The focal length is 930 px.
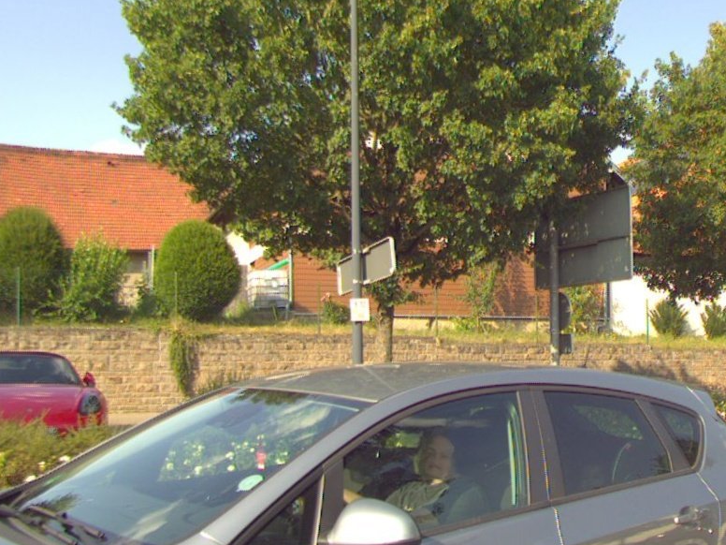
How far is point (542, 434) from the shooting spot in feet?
10.4

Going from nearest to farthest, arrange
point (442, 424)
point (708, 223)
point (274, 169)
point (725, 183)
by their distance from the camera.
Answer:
1. point (442, 424)
2. point (274, 169)
3. point (725, 183)
4. point (708, 223)

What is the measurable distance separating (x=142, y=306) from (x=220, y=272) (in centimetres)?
227

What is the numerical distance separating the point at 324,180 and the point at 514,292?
15.6m

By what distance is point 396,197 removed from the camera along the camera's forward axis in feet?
52.5

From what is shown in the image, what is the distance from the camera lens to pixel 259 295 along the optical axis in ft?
86.0

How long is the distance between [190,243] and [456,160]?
40.6 feet

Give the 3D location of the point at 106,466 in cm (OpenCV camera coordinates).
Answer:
(-95, 71, 360)

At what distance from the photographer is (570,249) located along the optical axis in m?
15.1

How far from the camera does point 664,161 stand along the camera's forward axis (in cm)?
1815

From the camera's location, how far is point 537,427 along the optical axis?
3.23 meters

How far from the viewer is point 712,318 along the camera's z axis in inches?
1162

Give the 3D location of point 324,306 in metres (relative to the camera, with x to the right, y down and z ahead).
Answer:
(-1.04, 0.93, 26.30)

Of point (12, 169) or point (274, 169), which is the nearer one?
point (274, 169)

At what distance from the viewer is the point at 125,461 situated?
11.6ft

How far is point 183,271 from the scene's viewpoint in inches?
908

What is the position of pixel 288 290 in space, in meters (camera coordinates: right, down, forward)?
(-2.02, 0.51, 26.57)

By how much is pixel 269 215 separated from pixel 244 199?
49 centimetres

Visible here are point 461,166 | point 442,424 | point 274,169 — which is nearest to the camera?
point 442,424

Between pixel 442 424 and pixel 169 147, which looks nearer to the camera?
pixel 442 424

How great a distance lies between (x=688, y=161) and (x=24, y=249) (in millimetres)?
14730

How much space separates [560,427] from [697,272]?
52.3 ft

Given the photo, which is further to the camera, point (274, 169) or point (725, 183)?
point (725, 183)
